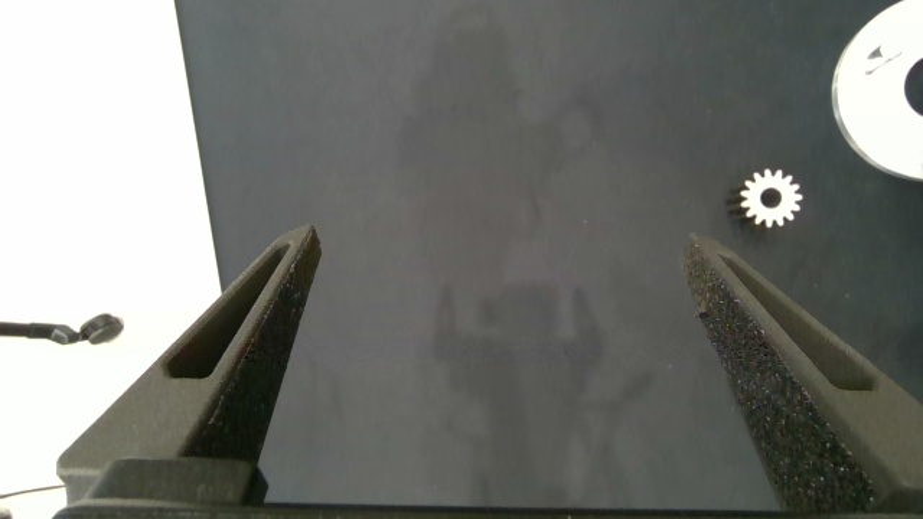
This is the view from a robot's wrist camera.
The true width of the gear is 4 centimeters.
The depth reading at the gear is 35 centimeters.
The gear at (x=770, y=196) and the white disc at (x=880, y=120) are 11 centimeters apart.
